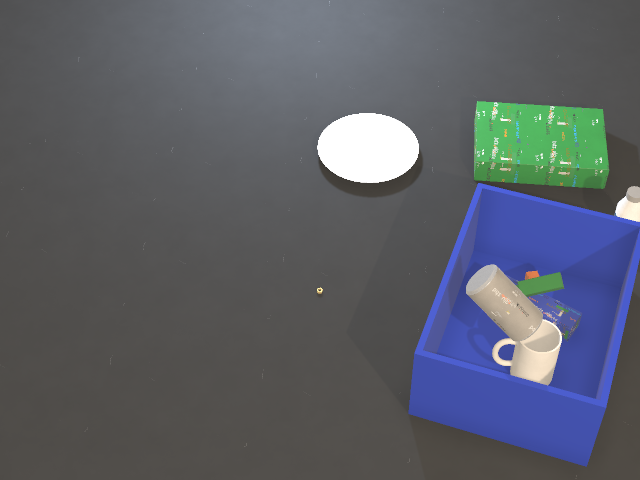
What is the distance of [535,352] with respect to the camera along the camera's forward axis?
6.020 ft

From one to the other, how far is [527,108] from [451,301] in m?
0.543

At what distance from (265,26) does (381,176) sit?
0.563m

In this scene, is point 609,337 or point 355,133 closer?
point 609,337

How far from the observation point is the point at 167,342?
1985mm

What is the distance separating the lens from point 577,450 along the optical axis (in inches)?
70.54

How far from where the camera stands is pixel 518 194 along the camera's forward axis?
198.9cm

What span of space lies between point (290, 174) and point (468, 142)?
0.378 m

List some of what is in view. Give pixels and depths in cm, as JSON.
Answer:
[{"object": "can", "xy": [504, 303], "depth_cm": 179.4}, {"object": "plate", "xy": [368, 148], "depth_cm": 231.1}]

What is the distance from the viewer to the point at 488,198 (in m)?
2.013

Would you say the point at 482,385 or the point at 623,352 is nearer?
the point at 482,385

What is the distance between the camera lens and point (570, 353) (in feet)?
6.438

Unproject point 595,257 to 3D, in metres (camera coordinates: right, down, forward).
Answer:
(0.496, 0.032, 2.026)

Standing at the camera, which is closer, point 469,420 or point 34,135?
point 469,420

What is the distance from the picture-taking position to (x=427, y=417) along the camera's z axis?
1.872 m

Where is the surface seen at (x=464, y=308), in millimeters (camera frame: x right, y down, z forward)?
(261, 124, 2030)

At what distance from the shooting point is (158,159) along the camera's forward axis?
2.297m

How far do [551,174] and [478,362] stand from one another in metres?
0.472
